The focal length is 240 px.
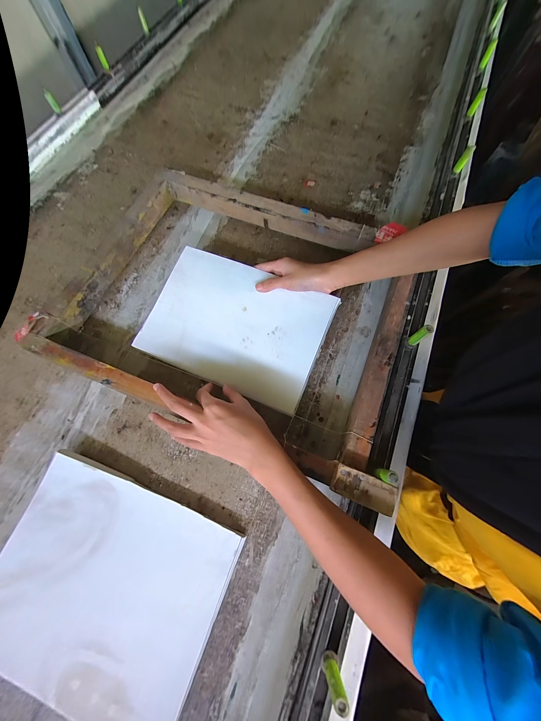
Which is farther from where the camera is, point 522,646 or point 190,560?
point 190,560

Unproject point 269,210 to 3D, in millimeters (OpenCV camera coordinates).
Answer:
(-1, -264, 427)

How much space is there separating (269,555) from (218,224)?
1.815ft

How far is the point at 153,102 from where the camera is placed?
0.63 m

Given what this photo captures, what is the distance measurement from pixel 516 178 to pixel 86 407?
6.234 ft

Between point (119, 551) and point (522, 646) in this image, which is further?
point (119, 551)

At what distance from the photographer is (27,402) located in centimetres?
37.3

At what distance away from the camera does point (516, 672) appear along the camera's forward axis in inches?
5.64

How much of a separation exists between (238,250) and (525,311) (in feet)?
3.63

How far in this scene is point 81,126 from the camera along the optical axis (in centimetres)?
58.7

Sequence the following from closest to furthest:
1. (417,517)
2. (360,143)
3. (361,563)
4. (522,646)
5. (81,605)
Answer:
1. (522,646)
2. (361,563)
3. (81,605)
4. (417,517)
5. (360,143)

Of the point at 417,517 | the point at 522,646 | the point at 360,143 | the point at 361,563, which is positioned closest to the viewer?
the point at 522,646

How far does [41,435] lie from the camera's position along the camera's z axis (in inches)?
14.08

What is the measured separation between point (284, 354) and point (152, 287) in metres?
0.27

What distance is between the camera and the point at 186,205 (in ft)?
1.61

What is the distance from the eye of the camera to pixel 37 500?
316 mm

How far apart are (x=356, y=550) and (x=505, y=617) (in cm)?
10.5

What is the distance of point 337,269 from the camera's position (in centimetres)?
34.3

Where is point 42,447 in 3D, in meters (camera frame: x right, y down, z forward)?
(-0.332, 0.127, 0.352)

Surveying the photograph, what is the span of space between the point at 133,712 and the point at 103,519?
18.5cm

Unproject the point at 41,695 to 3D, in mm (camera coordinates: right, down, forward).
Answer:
(-242, 355, 256)

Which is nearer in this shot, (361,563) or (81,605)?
(361,563)

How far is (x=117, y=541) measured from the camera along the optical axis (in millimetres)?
303
